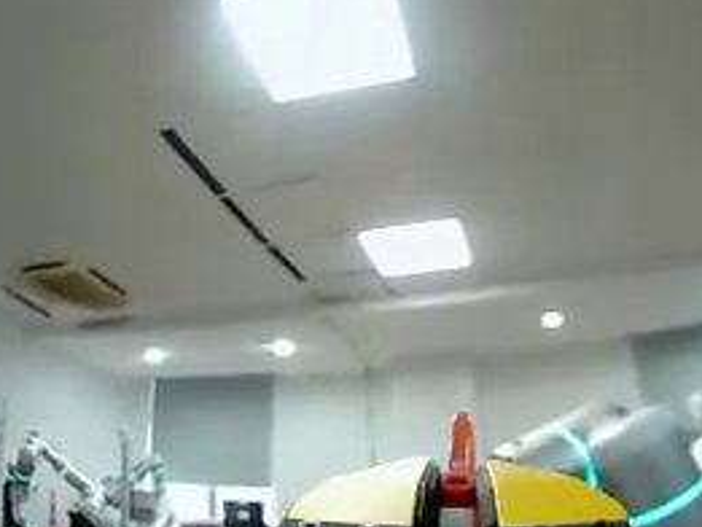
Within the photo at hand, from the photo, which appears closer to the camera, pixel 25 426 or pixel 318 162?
pixel 318 162

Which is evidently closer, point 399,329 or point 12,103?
point 12,103

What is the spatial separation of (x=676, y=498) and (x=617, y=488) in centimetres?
5.9

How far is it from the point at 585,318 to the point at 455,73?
3052 mm

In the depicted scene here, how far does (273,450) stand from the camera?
18.224 feet

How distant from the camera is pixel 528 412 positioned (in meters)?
4.928

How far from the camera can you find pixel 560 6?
1788mm

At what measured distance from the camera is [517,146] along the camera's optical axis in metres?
2.575

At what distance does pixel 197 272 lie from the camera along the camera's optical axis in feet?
12.668

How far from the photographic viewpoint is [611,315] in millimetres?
4442

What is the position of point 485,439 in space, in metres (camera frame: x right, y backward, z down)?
(1.176, -4.954, 1.632)

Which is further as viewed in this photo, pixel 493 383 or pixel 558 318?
pixel 493 383

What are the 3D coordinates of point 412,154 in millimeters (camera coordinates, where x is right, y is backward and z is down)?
(287, -2651, -513)

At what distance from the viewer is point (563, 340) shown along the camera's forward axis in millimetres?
4952

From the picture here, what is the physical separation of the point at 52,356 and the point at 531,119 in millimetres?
4915

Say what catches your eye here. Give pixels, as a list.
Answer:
- red tape (461,463)

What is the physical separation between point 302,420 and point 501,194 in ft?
11.480

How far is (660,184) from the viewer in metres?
2.832
